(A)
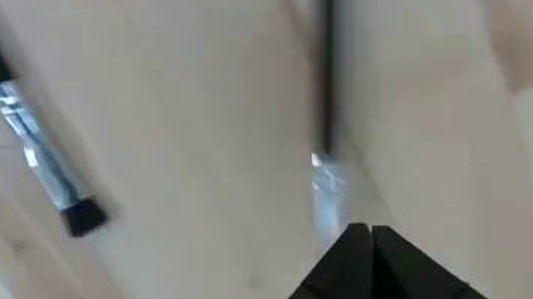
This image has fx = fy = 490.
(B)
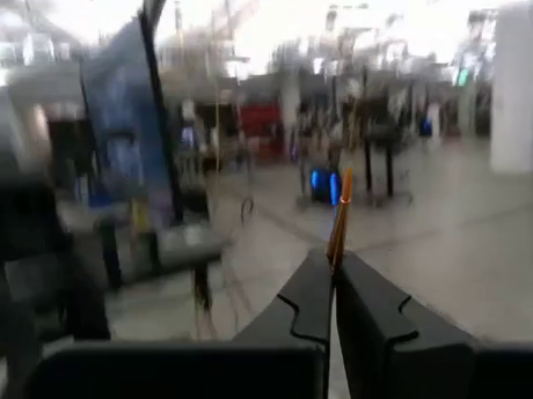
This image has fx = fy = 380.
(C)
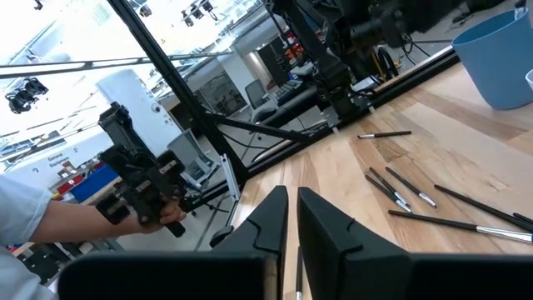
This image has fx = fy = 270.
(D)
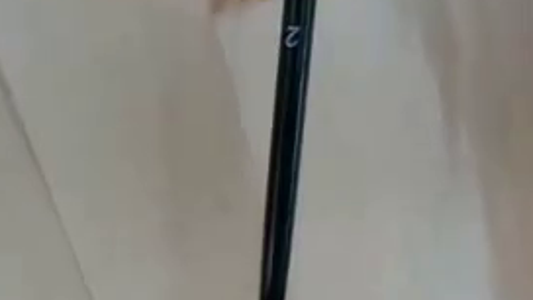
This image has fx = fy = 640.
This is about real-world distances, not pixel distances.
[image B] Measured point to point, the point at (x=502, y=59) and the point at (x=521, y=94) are 36.5 centimeters apart.
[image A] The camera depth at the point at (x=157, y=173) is 15.2 centimeters.
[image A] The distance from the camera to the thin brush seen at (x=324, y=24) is 12.9 centimeters.
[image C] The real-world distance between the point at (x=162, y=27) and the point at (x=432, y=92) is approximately 533.7 centimeters.
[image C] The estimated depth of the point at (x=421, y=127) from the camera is 50.8 centimeters.
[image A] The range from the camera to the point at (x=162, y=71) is 14.2 centimeters.
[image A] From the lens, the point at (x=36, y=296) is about 17.7 centimeters away.
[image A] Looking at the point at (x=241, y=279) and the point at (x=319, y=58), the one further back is the point at (x=241, y=279).
